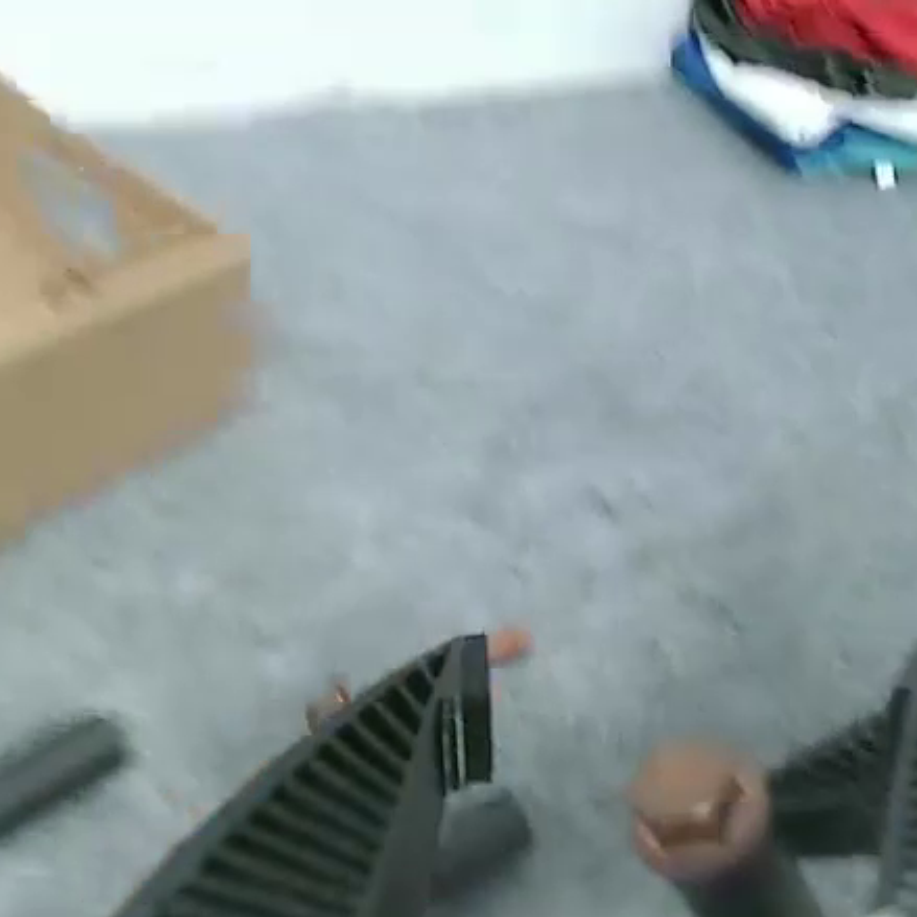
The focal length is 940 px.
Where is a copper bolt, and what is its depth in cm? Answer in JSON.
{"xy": [698, 794], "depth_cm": 13.2}
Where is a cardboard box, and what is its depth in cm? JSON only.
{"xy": [65, 324], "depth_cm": 26.1}
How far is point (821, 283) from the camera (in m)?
0.521
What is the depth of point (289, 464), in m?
0.339
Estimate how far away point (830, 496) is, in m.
0.399
